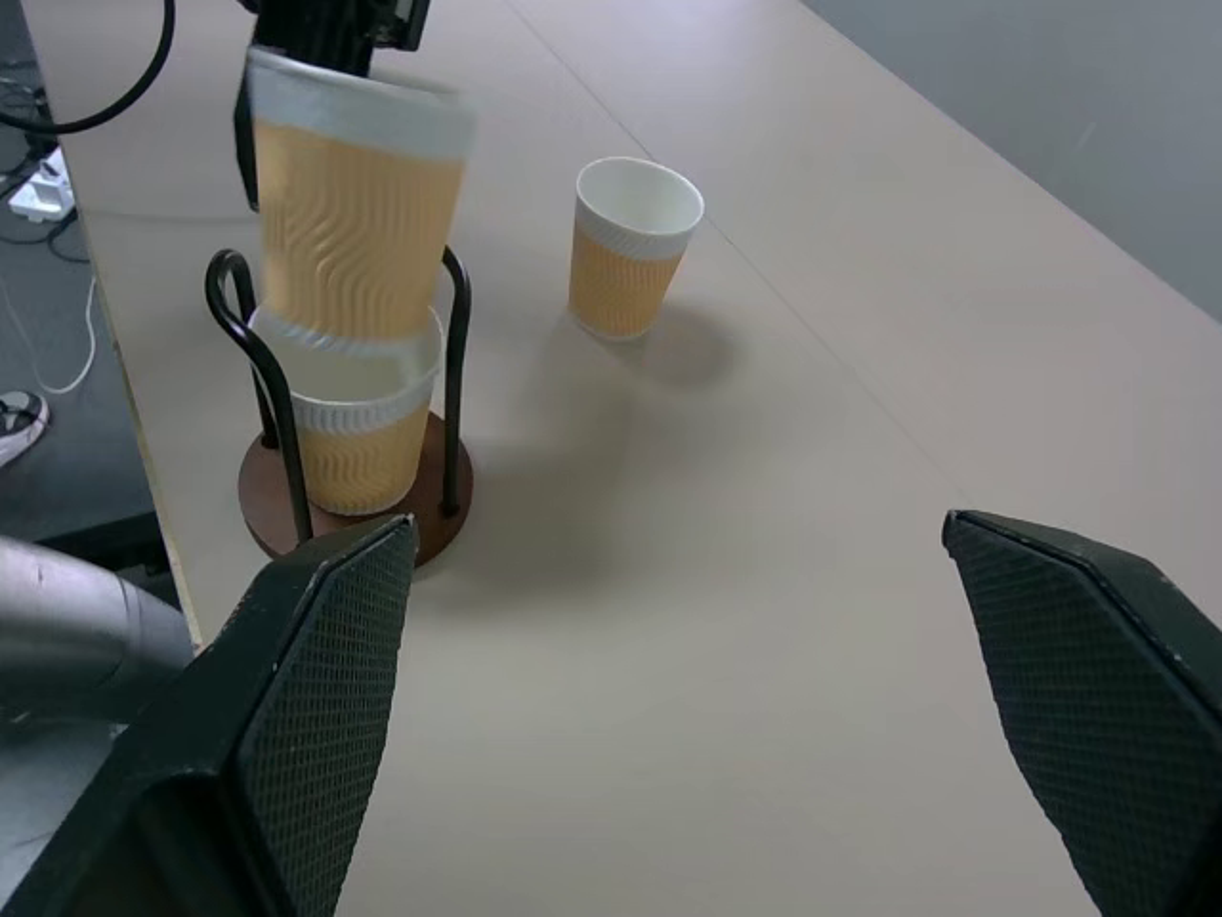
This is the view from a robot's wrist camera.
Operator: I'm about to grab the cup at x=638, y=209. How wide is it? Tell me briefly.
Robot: I'd estimate 2.3in.
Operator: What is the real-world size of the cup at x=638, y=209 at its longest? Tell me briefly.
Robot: My estimate is 4.0in.
